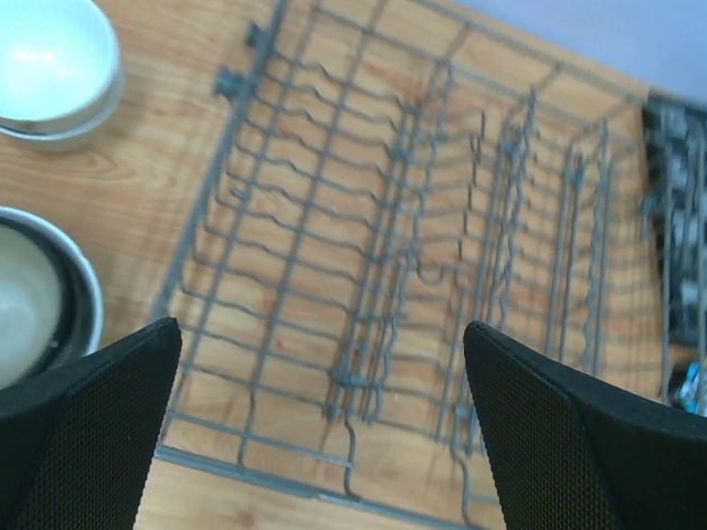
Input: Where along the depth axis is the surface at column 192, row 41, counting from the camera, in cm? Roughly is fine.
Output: Roughly 46 centimetres.
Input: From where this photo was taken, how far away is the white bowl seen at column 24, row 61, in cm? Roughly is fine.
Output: 36 centimetres, roughly.
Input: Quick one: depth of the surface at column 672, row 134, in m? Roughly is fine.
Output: The surface at column 672, row 134 sits about 0.60 metres away.
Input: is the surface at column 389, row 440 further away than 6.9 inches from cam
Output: Yes
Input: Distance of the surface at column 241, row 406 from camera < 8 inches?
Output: No
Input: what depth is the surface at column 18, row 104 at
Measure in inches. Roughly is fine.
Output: About 14 inches from the camera.
